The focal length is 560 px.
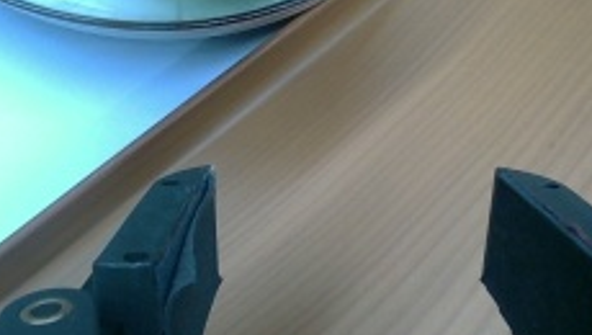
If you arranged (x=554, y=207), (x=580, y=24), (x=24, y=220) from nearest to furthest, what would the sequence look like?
(x=554, y=207)
(x=24, y=220)
(x=580, y=24)

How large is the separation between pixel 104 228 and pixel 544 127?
0.136m

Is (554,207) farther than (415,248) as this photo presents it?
No

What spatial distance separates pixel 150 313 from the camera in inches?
2.79

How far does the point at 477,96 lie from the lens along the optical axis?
0.583 feet

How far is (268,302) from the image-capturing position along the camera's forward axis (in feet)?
0.480

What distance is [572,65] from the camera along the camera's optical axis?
187mm

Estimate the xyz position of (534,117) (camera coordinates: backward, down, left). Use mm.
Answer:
(-178, -16, -76)

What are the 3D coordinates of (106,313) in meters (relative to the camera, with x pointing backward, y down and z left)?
(-0.071, 0.019, 0.024)

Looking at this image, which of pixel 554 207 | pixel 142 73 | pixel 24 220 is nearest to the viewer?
pixel 554 207

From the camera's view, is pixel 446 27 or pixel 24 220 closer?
pixel 24 220

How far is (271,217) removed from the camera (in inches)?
6.10

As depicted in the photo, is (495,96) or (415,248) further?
(495,96)

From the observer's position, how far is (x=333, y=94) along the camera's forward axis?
0.562 ft

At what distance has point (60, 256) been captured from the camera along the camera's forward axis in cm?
14.5

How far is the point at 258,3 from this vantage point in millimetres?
168

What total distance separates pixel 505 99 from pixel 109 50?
126 mm

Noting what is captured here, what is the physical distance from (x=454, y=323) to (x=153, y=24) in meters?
0.111

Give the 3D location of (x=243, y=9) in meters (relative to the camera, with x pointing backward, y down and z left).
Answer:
(-0.167, -0.047, 0.016)

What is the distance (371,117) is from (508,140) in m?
0.044

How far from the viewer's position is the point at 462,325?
150 mm

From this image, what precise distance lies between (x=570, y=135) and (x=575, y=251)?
11.4cm

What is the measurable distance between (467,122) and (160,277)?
0.127m
